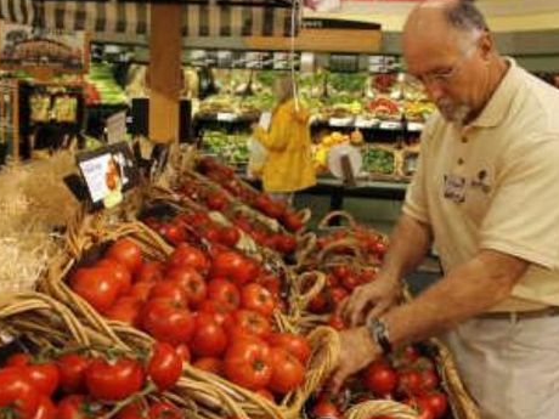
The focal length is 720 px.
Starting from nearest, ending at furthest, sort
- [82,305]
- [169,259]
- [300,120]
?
[82,305] < [169,259] < [300,120]

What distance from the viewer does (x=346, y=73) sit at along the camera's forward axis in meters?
8.58

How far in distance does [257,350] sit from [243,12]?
339 cm

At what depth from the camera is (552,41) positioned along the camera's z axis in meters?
7.35

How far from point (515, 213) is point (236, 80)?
22.9 feet

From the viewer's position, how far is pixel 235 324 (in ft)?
5.87

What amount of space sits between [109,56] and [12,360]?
7.41 m

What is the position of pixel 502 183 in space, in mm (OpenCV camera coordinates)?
(616, -71, 2028)

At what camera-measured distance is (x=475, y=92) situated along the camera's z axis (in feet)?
6.86

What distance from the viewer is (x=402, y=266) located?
2591 millimetres

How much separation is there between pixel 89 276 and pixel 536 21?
744 cm

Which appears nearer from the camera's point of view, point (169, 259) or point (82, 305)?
point (82, 305)

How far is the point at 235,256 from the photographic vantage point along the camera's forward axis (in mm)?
2209

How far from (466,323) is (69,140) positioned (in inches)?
119

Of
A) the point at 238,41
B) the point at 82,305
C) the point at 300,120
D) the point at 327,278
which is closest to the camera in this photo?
the point at 82,305

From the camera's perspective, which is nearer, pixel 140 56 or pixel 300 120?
pixel 300 120

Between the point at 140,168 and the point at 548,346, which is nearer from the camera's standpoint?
the point at 548,346

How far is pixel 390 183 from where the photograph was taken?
7997 mm

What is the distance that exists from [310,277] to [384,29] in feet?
21.6

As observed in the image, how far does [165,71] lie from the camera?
3.94 metres

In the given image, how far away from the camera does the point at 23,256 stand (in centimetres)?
181

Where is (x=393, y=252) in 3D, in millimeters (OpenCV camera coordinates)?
(408, 153, 2618)

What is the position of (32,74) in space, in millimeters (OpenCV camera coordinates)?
(-2045, -1116, 5861)
